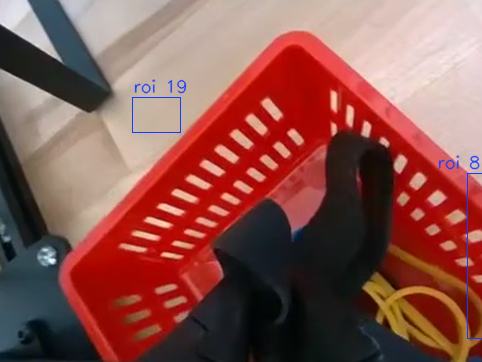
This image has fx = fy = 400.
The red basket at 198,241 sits 6.5cm from the gripper's fingertips.
